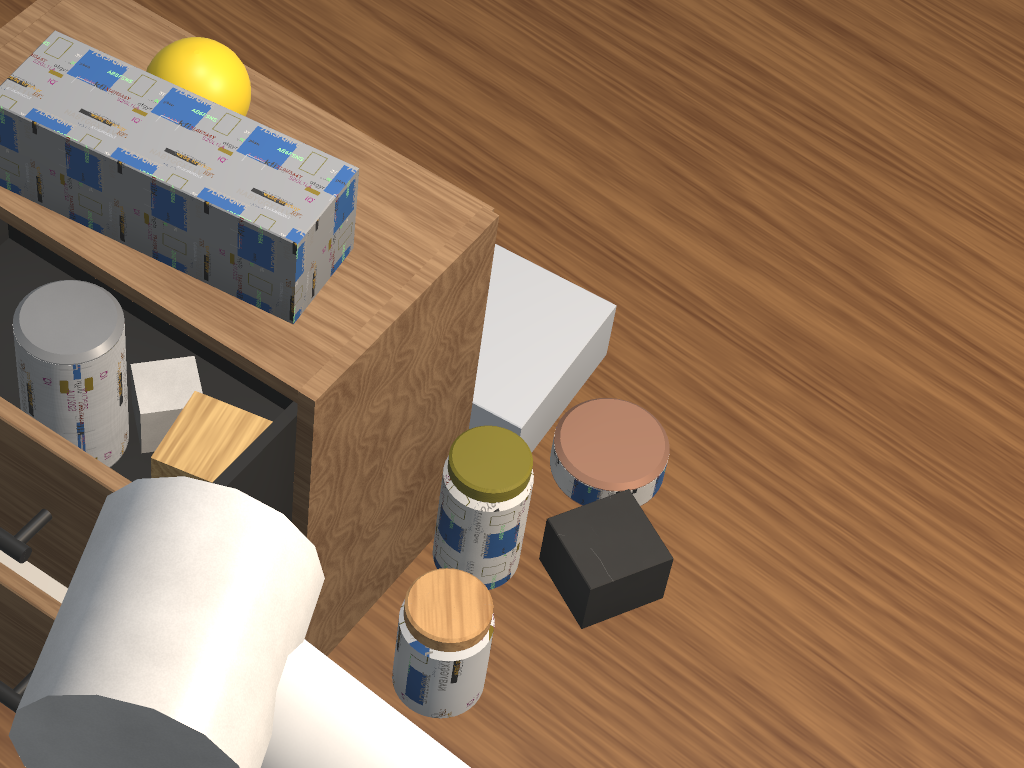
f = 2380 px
1. How far from the camera would you say pixel (201, 82) is in metres?
about 1.44 m
2. What's the distance from my viewpoint to the box seen at (605, 558) in metres?
about 1.65 m
3. Which is closer to where the photo was taken from, pixel (484, 409) or pixel (479, 52)?
pixel (484, 409)
